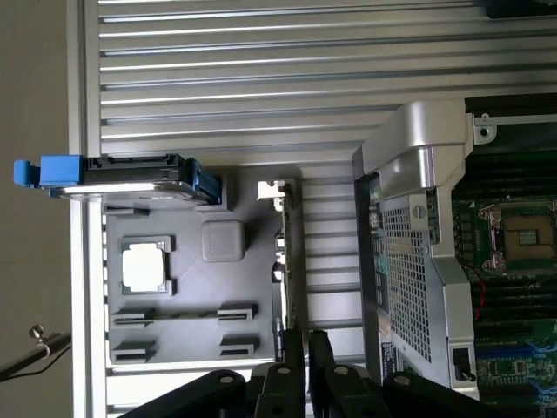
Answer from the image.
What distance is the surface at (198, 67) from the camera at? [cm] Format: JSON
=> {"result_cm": 39.4}
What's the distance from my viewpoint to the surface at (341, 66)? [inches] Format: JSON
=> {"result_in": 15.5}
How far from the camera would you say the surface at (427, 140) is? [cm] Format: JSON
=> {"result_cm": 21.7}
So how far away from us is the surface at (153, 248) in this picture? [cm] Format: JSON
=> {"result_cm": 36.1}
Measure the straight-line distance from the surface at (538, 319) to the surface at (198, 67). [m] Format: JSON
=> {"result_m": 0.461}
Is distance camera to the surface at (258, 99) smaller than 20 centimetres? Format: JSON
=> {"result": false}
